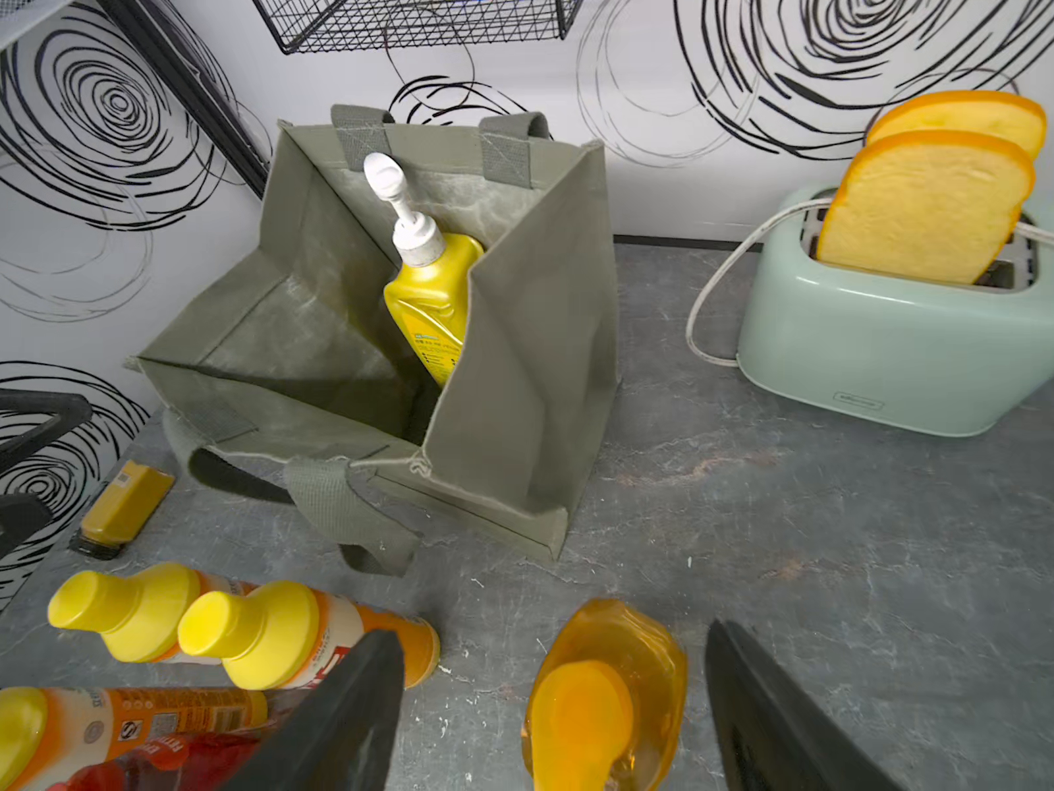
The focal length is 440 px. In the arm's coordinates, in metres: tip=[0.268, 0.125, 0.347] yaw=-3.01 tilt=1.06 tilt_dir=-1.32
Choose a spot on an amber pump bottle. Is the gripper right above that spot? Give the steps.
Amber pump bottle: pixel (609, 679)
Going straight down, the gripper lands at: (598, 671)
Offset right in the picture ≈ 0.004 m
Offset up in the picture ≈ -0.003 m
Picture right, in the arm's axes = (cos(yaw), sin(yaw)) = (cos(-3.01), sin(-3.01)) = (-0.991, -0.131)
Picture up, in the arm's axes = (-sin(yaw), cos(yaw)) = (0.131, -0.991)
Move = offset right · picture right + offset up · picture up = 0.004 · (-0.991, -0.131) + (-0.003) · (0.131, -0.991) = (-0.004, 0.002) m
Goal = tip + move = (0.268, 0.125) + (-0.004, 0.002) = (0.264, 0.127) m
Length of the move = √((-0.004)² + 0.002²) = 0.004 m
Lined up (within 0.02 m)? 0.004 < 0.02, so yes
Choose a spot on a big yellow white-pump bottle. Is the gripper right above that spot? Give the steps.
Big yellow white-pump bottle: pixel (430, 301)
Going straight down, the gripper lands at: (598, 671)
Offset right in the picture ≈ -0.126 m
Offset up in the picture ≈ 0.235 m
Picture right, in the arm's axes = (cos(yaw), sin(yaw)) = (cos(-3.01), sin(-3.01)) = (-0.991, -0.131)
Picture up, in the arm's axes = (-sin(yaw), cos(yaw)) = (0.131, -0.991)
Move = offset right · picture right + offset up · picture up = -0.126 · (-0.991, -0.131) + 0.235 · (0.131, -0.991) = (0.156, -0.216) m
Goal = tip + move = (0.268, 0.125) + (0.156, -0.216) = (0.424, -0.091) m
Length of the move = √(0.156² + (-0.216)²) = 0.266 m
Lined up (within 0.02 m)? 0.266 ≥ 0.02, so no
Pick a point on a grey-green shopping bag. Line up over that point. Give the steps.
Grey-green shopping bag: pixel (522, 383)
Going straight down, the gripper lands at: (598, 671)
Offset right in the picture ≈ -0.053 m
Offset up in the picture ≈ 0.164 m
Picture right, in the arm's axes = (cos(yaw), sin(yaw)) = (cos(-3.01), sin(-3.01)) = (-0.991, -0.131)
Picture up, in the arm's axes = (-sin(yaw), cos(yaw)) = (0.131, -0.991)
Move = offset right · picture right + offset up · picture up = -0.053 · (-0.991, -0.131) + 0.164 · (0.131, -0.991) = (0.074, -0.156) m
Goal = tip + move = (0.268, 0.125) + (0.074, -0.156) = (0.342, -0.031) m
Length of the move = √(0.074² + (-0.156)²) = 0.173 m
Lined up already (within 0.02 m)? 0.173 ≥ 0.02, so no
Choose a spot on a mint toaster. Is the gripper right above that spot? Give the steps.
Mint toaster: pixel (920, 355)
Going straight down, the gripper lands at: (598, 671)
Offset right in the picture ≈ 0.244 m
Offset up in the picture ≈ 0.207 m
Picture right, in the arm's axes = (cos(yaw), sin(yaw)) = (cos(-3.01), sin(-3.01)) = (-0.991, -0.131)
Picture up, in the arm's axes = (-sin(yaw), cos(yaw)) = (0.131, -0.991)
Move = offset right · picture right + offset up · picture up = 0.244 · (-0.991, -0.131) + 0.207 · (0.131, -0.991) = (-0.215, -0.237) m
Goal = tip + move = (0.268, 0.125) + (-0.215, -0.237) = (0.053, -0.112) m
Length of the move = √((-0.215)² + (-0.237)²) = 0.320 m
Lined up (within 0.02 m)? 0.320 ≥ 0.02, so no
